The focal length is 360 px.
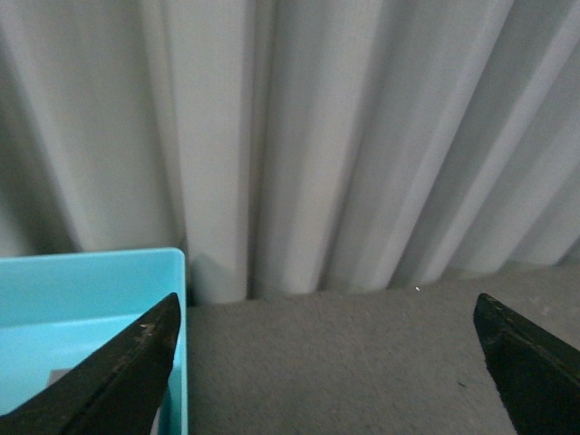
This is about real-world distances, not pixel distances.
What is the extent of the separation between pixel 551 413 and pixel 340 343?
0.391 meters

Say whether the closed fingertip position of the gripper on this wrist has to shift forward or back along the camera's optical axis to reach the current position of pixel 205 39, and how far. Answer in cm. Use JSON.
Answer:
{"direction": "forward", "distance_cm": 16.9}

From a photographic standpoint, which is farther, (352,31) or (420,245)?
(420,245)

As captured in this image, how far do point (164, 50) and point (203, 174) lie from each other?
0.111 metres

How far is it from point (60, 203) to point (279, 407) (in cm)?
31.0

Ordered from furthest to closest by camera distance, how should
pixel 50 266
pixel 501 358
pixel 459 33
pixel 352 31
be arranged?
pixel 50 266 > pixel 459 33 > pixel 352 31 > pixel 501 358

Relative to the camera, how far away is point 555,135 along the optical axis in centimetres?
43.8

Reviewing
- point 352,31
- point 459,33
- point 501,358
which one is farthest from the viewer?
point 459,33

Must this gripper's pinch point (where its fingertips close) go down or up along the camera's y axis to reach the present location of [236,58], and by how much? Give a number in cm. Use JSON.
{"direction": "up", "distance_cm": 14.8}

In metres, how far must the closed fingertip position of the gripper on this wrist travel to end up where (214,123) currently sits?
0.250

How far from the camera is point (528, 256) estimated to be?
1.968 feet

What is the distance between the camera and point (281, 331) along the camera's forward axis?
45.1cm

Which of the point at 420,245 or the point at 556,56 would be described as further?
the point at 420,245

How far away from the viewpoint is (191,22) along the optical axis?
0.861 ft

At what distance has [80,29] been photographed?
26.2 centimetres

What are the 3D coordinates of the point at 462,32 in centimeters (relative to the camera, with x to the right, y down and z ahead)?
(15.6, -17.2, 32.3)

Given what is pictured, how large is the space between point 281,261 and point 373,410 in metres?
0.206

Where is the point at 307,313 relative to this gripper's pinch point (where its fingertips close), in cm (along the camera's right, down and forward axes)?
(1.5, 9.8, 37.7)

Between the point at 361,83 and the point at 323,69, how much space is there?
0.117ft

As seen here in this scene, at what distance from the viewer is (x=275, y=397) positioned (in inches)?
15.25

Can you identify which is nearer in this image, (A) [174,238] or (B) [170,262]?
(B) [170,262]

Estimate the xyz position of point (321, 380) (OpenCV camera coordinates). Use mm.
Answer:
(35, 180, 409)

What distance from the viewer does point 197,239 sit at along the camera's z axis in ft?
1.346

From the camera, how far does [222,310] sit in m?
0.463

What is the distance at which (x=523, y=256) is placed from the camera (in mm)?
601

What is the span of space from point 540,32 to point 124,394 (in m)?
0.446

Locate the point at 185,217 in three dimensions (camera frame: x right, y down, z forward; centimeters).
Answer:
(-11.7, -0.5, 40.2)
